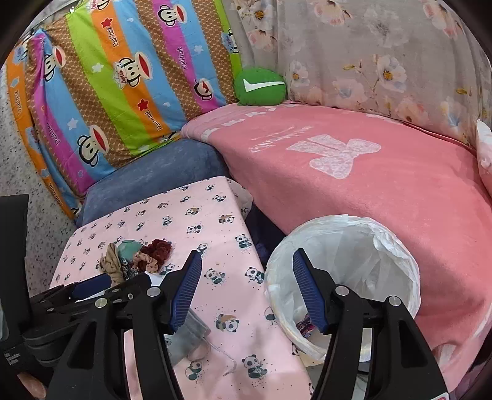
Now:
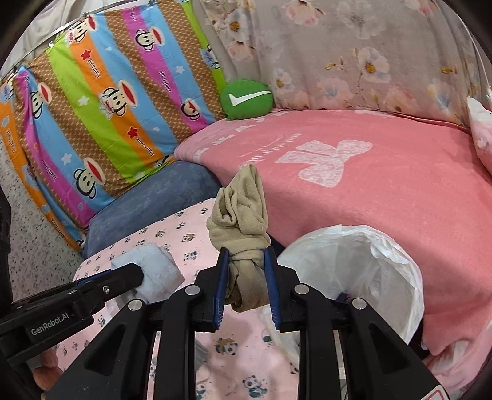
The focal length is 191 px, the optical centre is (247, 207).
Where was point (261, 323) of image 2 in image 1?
[265, 301]
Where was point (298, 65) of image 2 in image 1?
[317, 62]
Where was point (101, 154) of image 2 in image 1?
[108, 123]
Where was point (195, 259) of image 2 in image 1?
[198, 233]
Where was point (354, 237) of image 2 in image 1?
[358, 227]
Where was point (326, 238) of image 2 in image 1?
[332, 225]
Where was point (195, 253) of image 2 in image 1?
[199, 227]
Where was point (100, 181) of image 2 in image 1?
[103, 149]
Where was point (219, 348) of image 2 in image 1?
[219, 324]
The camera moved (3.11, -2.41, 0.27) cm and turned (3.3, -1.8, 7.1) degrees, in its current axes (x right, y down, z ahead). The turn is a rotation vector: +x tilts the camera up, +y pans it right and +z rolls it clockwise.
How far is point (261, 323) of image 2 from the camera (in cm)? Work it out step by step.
Match in image 1: (265, 301)
Lens distortion: too large to triangulate
Depth ≈ 24.7 cm
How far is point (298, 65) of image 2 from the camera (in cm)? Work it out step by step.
Match in image 1: (317, 62)
Lens distortion: too large to triangulate
Depth ≈ 79.4 cm
